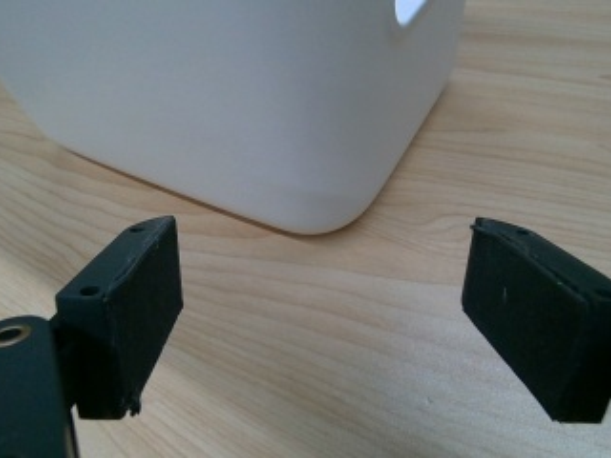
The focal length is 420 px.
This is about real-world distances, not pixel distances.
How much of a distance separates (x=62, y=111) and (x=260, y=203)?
0.129 meters

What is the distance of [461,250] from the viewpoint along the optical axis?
0.617 ft

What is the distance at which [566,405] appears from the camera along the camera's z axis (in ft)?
0.239

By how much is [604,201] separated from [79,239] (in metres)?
0.267

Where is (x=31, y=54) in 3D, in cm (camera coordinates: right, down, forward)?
(-12.9, -8.2, 18.8)

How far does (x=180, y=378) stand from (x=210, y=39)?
13.0 centimetres

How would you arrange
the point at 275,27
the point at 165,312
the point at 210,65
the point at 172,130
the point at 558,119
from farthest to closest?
the point at 558,119
the point at 172,130
the point at 210,65
the point at 275,27
the point at 165,312

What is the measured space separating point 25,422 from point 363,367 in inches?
5.17

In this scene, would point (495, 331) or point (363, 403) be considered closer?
point (495, 331)

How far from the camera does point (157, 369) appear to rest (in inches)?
6.78

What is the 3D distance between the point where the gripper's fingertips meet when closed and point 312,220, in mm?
72

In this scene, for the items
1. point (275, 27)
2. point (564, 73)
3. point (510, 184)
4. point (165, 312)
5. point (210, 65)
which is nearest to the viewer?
point (165, 312)

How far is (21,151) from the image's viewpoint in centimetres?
29.6

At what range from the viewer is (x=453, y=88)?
262 millimetres

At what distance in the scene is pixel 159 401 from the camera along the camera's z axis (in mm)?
164

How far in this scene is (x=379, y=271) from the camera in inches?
7.38

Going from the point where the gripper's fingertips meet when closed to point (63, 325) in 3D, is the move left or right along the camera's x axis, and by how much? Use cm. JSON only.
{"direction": "left", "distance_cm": 4.3}

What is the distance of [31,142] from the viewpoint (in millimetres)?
302

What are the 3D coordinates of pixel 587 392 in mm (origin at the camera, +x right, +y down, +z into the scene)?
(47, 28, 72)

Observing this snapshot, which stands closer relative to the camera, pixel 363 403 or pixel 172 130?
pixel 363 403

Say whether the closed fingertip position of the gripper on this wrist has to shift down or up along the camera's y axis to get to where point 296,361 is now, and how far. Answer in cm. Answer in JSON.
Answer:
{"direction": "down", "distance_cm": 4.7}

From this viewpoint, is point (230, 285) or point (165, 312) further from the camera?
point (230, 285)

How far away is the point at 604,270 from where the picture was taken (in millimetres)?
173

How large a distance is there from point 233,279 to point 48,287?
0.101m

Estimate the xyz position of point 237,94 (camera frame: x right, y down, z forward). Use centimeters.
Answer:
(-2.3, -4.5, 13.9)

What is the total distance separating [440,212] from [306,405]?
109 mm

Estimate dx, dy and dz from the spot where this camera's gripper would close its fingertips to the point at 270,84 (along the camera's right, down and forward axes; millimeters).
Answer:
(-15, -52, 17)
